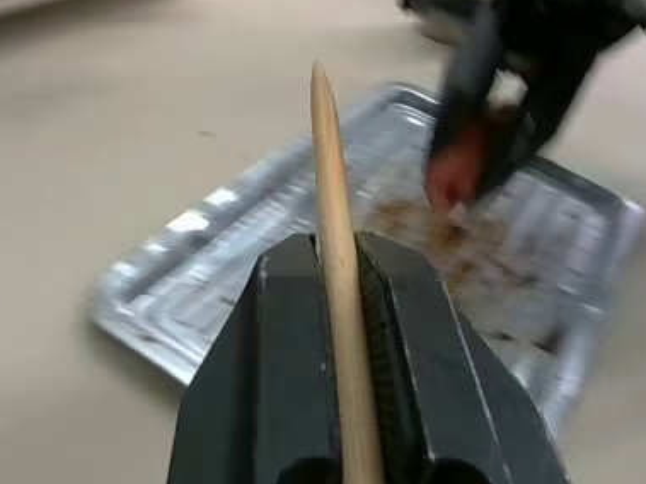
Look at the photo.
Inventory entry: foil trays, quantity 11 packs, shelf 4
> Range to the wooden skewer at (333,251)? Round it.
Approx. 9 cm
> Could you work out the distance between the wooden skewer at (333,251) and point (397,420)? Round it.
Approx. 3 cm
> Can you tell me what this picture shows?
A dark gripper holds a pointed wooden stick above a shiny silver tray with brownish residue on a beige surface, while another dark gripper holds something reddish over the tray.
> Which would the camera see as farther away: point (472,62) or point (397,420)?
Point (472,62)
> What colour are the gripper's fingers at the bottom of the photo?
Black
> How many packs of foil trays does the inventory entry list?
11 packs
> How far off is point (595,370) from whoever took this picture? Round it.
Approx. 24 cm
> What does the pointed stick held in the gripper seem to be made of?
Wood
